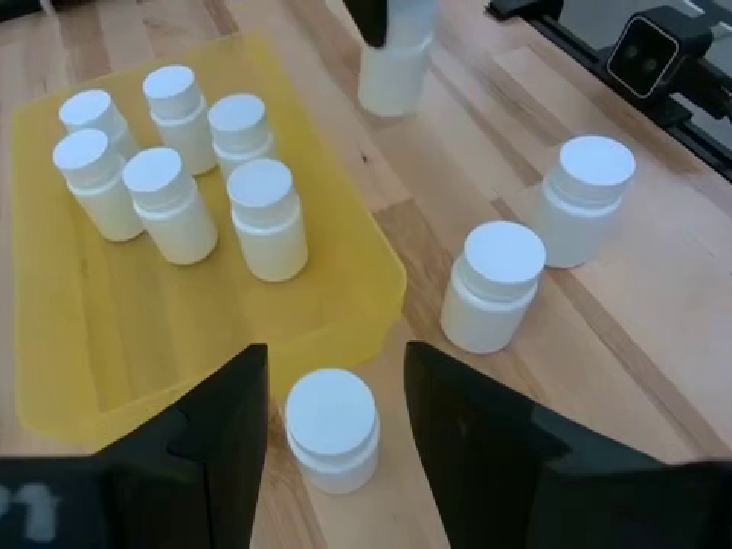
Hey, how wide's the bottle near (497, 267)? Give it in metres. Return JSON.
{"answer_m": 0.039}
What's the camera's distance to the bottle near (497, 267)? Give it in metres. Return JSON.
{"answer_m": 0.219}
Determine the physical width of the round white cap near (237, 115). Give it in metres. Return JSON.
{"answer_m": 0.033}
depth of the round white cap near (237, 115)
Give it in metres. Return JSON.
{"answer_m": 0.298}
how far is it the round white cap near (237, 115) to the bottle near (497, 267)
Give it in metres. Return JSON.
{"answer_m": 0.175}
